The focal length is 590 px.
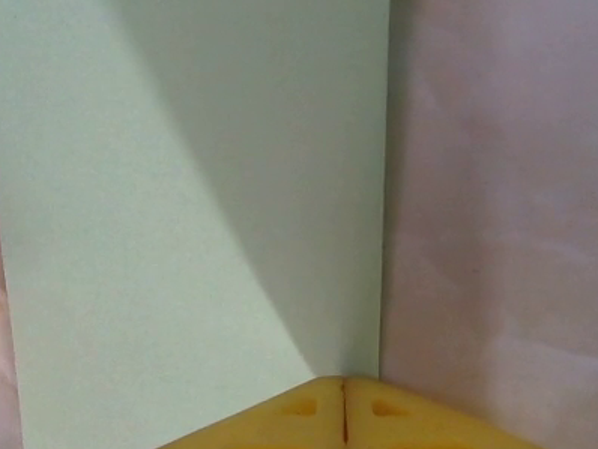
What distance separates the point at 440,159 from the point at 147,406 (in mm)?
89

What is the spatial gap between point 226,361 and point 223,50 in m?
0.06

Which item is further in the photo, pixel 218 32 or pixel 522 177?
pixel 218 32

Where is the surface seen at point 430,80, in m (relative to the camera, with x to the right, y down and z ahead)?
(0.016, -0.018, 0.072)

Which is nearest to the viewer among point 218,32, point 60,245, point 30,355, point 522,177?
point 522,177

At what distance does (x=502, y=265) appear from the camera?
7.4cm

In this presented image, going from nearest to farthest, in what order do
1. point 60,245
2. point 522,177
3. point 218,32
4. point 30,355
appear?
1. point 522,177
2. point 218,32
3. point 60,245
4. point 30,355

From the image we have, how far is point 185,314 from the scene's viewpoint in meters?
0.11

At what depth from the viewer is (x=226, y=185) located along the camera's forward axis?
9.7 centimetres

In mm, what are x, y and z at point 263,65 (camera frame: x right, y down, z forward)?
(-5, -23, 86)

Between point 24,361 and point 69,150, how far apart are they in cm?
6.8

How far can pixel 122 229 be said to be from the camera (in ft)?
0.39

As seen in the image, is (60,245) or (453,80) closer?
(453,80)

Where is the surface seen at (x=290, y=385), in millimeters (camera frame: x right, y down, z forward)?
(-1, 27, 102)

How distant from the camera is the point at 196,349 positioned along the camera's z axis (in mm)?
115

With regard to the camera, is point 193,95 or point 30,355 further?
point 30,355

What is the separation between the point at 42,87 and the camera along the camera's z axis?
0.393 feet

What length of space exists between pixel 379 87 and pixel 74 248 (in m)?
0.08

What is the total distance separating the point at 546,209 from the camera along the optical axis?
6.8cm

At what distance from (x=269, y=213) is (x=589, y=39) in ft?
0.17

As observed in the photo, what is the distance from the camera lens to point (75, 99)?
0.11 m

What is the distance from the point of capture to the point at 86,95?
112mm
